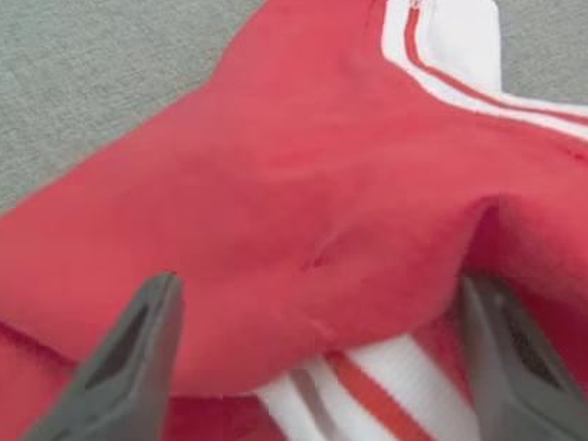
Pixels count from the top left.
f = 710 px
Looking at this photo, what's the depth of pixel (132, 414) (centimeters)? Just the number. 8.1
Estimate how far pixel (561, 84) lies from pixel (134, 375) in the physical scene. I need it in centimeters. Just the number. 24.5
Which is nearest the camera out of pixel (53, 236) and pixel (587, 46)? pixel (53, 236)
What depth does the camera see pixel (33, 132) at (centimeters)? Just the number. 21.8
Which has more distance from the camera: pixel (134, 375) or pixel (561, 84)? pixel (561, 84)
